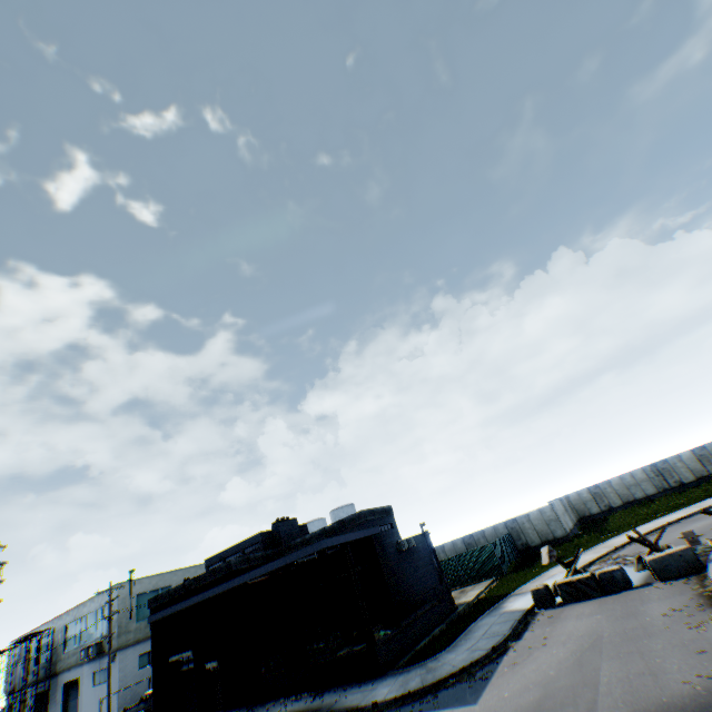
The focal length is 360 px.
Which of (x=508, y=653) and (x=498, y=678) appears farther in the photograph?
(x=508, y=653)

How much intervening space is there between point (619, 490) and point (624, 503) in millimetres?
1439

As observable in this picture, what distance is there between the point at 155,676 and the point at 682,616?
99.0ft

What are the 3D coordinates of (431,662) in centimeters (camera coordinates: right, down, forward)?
(319, 1303, 1513)

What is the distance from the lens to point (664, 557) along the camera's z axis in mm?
15188

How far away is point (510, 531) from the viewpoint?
35562 mm

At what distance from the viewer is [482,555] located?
3077 centimetres

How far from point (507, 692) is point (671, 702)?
461cm

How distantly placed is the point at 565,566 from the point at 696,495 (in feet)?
68.1

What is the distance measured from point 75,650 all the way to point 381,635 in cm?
3580

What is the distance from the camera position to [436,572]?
25.5m

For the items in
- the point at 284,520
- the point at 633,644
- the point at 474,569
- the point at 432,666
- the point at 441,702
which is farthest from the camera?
the point at 474,569

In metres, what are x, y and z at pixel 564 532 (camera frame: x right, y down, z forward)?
(19.35, 16.36, 33.03)

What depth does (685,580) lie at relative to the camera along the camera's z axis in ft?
46.3

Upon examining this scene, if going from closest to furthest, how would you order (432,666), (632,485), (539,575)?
(432,666), (539,575), (632,485)

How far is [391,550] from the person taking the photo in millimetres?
22797

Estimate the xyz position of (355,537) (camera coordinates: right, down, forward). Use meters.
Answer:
(-0.03, 9.96, 19.48)

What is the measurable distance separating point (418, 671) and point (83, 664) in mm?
37438

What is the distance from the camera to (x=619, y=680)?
923 centimetres

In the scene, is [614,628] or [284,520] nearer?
[614,628]

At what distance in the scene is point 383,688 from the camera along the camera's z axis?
14297mm

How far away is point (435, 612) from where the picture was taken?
21188 mm

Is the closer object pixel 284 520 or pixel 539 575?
pixel 539 575
